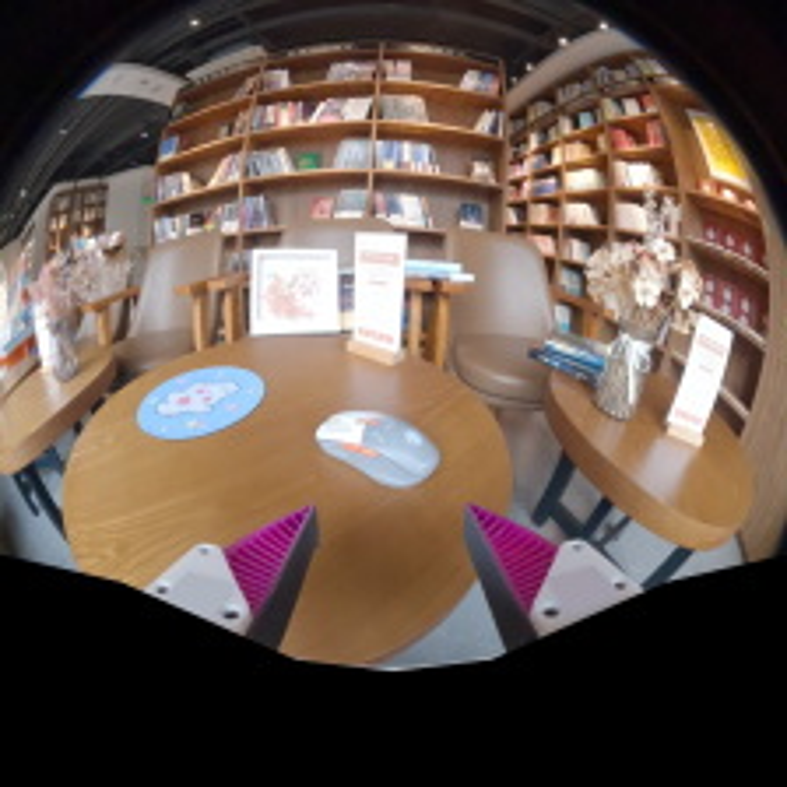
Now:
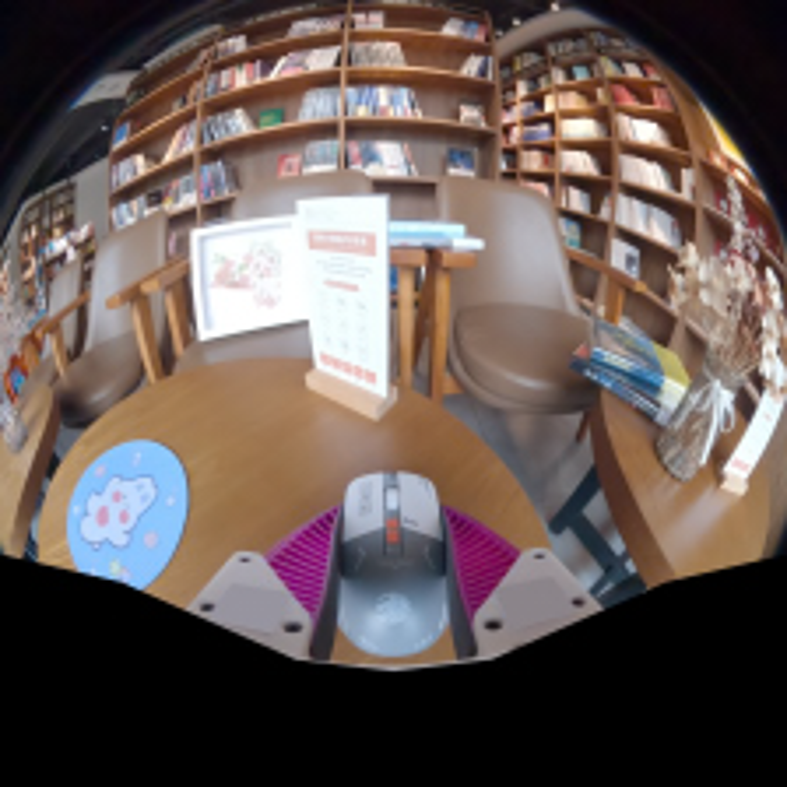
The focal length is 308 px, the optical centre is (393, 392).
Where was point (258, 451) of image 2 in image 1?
[315, 373]
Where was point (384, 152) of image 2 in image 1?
[405, 205]
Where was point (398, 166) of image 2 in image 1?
[417, 218]
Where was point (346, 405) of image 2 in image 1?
[372, 359]
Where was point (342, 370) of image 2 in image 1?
[371, 338]
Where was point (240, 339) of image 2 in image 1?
[285, 338]
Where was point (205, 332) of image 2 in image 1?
[258, 329]
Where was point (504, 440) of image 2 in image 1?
hidden
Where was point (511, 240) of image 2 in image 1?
[503, 282]
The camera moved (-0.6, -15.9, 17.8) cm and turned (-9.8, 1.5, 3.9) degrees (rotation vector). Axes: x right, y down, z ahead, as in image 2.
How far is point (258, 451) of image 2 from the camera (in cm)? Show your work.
Same point in image 1: (315, 373)
Lens distortion: too large to triangulate
Estimated depth ≈ 28.0 cm
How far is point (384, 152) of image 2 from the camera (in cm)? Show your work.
Same point in image 1: (405, 205)
Lens distortion: too large to triangulate
Estimated depth ≈ 127.5 cm
